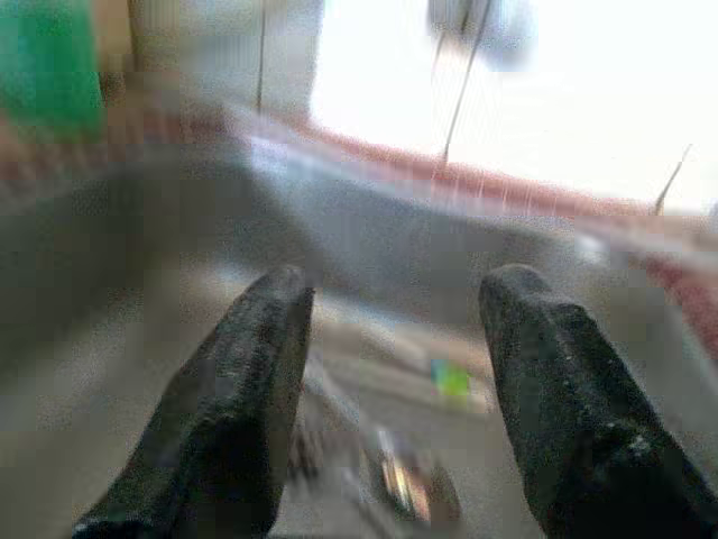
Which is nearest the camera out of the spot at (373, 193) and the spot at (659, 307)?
The spot at (659, 307)
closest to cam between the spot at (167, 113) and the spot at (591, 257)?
The spot at (591, 257)
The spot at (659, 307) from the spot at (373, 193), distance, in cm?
20.8 cm
